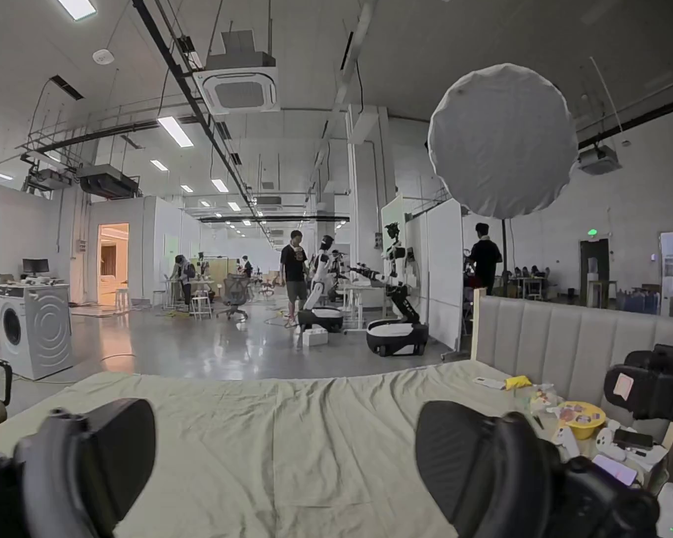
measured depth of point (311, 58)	15.4 ft.
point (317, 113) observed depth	22.0 ft.
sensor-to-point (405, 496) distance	1.6 ft.
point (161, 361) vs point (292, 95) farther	Point (292, 95).
